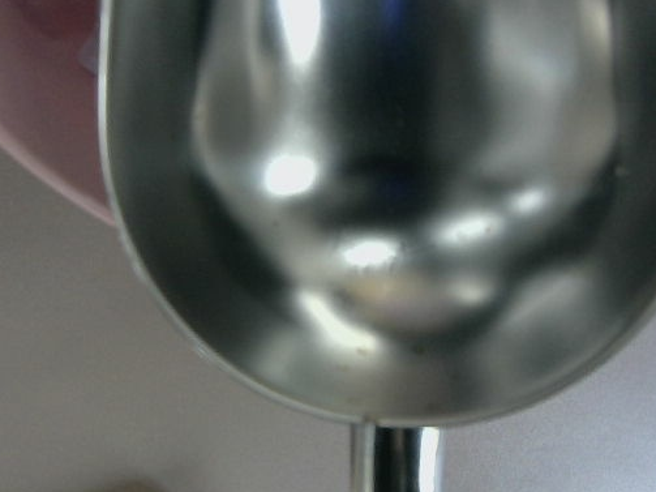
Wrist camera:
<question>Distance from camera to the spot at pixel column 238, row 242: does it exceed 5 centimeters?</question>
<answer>Yes</answer>
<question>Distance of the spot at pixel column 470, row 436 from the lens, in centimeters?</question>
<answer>Maybe 28.9 centimeters.</answer>
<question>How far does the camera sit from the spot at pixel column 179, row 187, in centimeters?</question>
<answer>10.7 centimeters.</answer>
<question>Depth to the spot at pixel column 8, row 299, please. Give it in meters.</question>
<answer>Depth: 0.250 meters.</answer>
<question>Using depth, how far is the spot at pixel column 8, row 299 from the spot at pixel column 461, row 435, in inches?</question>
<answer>It comes to 8.2 inches.</answer>
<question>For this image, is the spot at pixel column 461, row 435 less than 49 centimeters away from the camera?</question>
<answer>Yes</answer>
